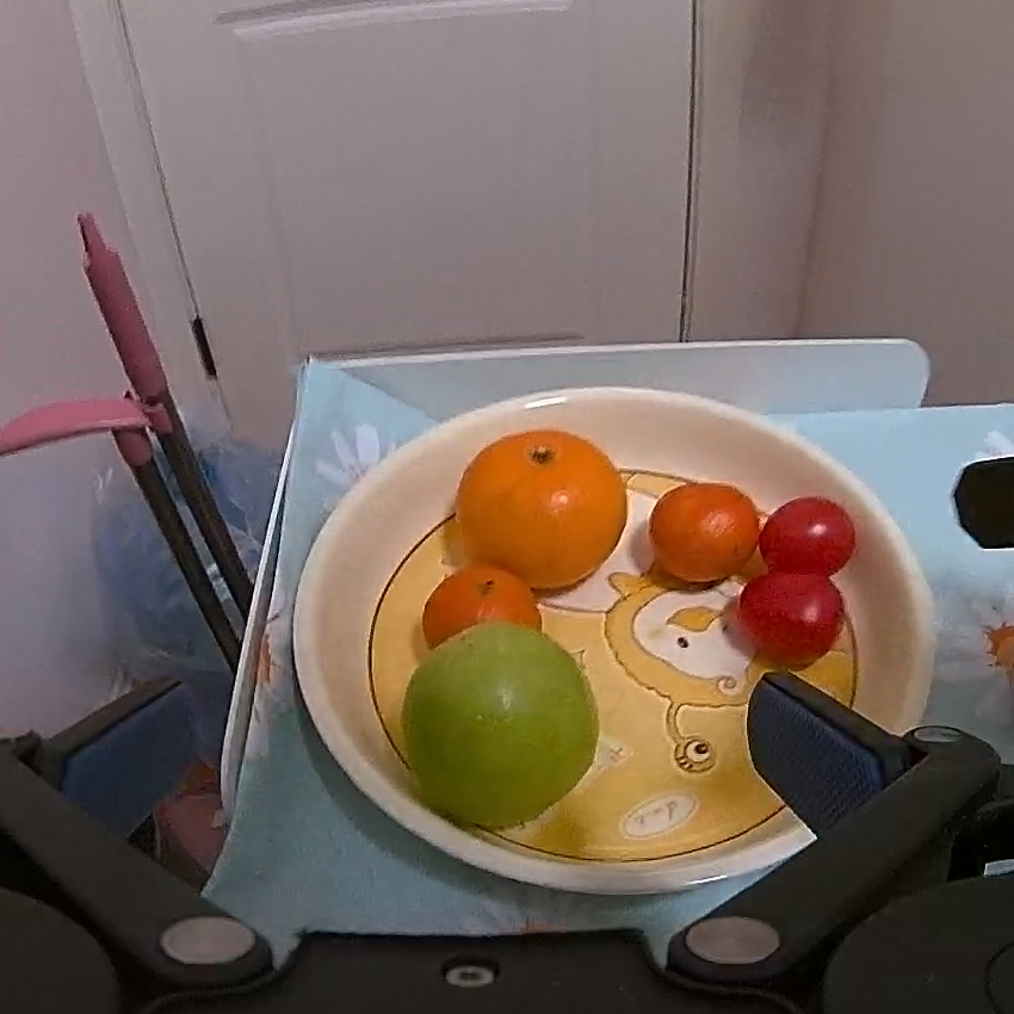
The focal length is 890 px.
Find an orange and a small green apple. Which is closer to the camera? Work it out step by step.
Orange: pixel (538, 504), depth: about 28.6 cm
Small green apple: pixel (498, 709), depth: about 21.8 cm
Compare the depths: 21.8 < 28.6
Answer: small green apple
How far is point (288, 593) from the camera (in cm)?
27.4
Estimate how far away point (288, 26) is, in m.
1.041
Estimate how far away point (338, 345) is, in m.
1.389
